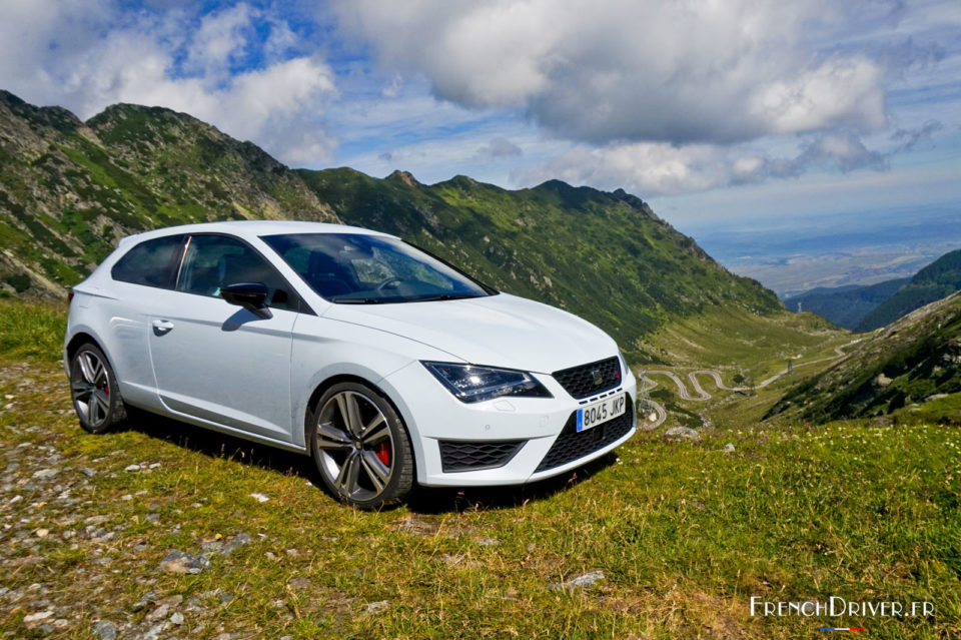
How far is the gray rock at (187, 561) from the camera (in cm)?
455.5
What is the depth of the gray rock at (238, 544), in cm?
490.2
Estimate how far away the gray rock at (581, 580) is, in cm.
410.0
